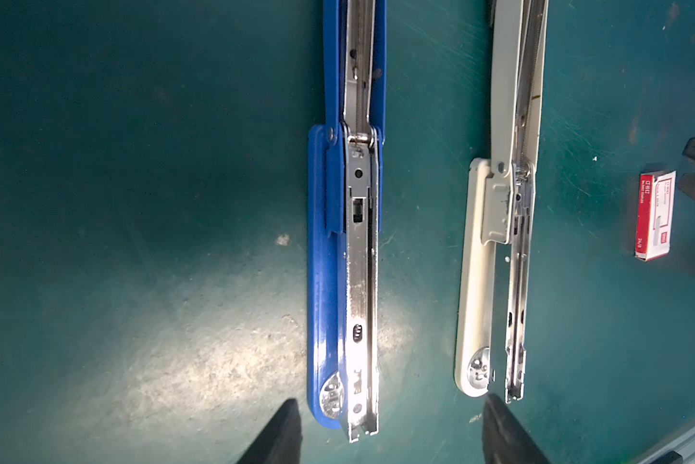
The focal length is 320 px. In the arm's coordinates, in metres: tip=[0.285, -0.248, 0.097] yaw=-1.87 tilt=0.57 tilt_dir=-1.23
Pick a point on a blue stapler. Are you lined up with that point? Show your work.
Blue stapler: pixel (346, 142)
Spot straight below the gripper: (312, 312)
Gap right in the picture ≈ 0.012 m
Gap up in the picture ≈ 0.078 m
Picture right, in the arm's axes = (cos(yaw), sin(yaw)) = (cos(-1.87), sin(-1.87)) = (-0.295, -0.956)
Picture up, in the arm's axes = (-sin(yaw), cos(yaw)) = (0.956, -0.295)
Move = gap right * picture right + gap up * picture up = 0.012 * (-0.295, -0.956) + 0.078 * (0.956, -0.295) = (0.071, -0.034) m
Goal = tip + move = (0.285, -0.248) + (0.071, -0.034) = (0.356, -0.282) m
Length of the move = sqrt(0.071^2 + (-0.034)^2) = 0.079 m
Lined up (within 0.02 m)? 0.079 >= 0.02, so no
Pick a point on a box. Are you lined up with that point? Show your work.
Box: pixel (657, 182)
Spot straight below the gripper: (312, 312)
Gap right in the picture ≈ 0.311 m
Gap up in the picture ≈ 0.059 m
Picture right, in the arm's axes = (cos(yaw), sin(yaw)) = (cos(-1.87), sin(-1.87)) = (-0.295, -0.956)
Picture up, in the arm's axes = (-sin(yaw), cos(yaw)) = (0.956, -0.295)
Move = gap right * picture right + gap up * picture up = 0.311 * (-0.295, -0.956) + 0.059 * (0.956, -0.295) = (-0.035, -0.315) m
Goal = tip + move = (0.285, -0.248) + (-0.035, -0.315) = (0.250, -0.563) m
Length of the move = sqrt((-0.035)^2 + (-0.315)^2) = 0.317 m
Lined up (within 0.02 m)? 0.317 >= 0.02, so no
